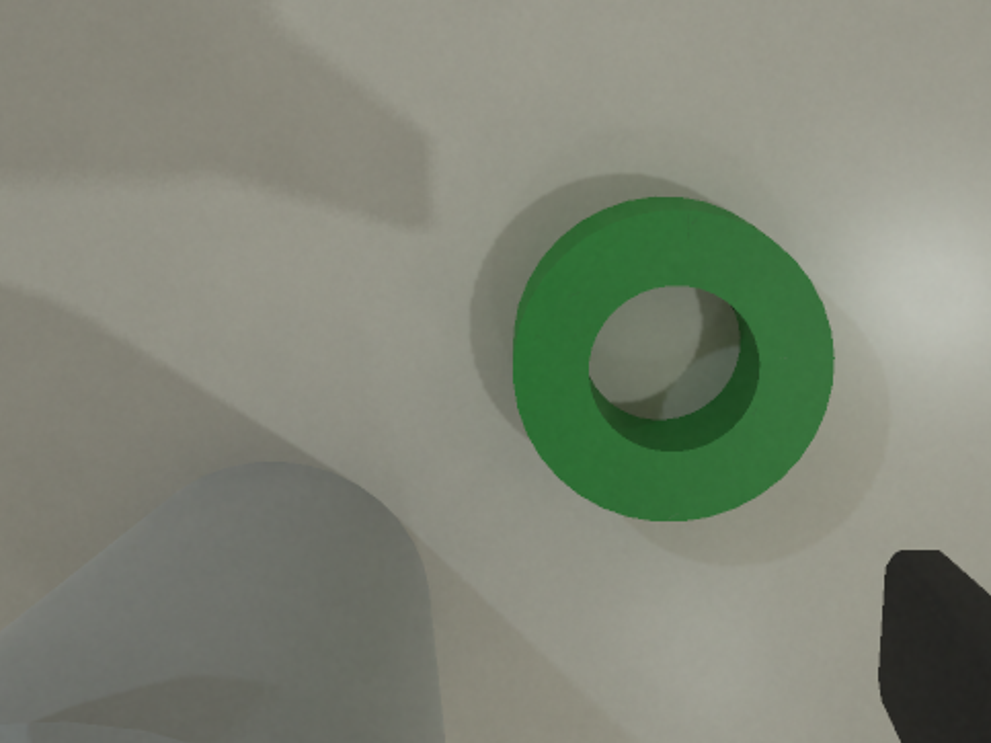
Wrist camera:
[request] What's the move from fingertips to the surface at 159,647, per gripper axis, in centimetres? Roughly is fine. Positive means right and down and forward.
[reply] [-4, 2, 3]
[request] left or right of the jaws: the roll of tape seen at 698,442
[reply] right
[request] What's the sideways correction so the jaws line up with the surface at 834,109, in centimetres? Roughly is fine. Count right as positive.
[reply] 7
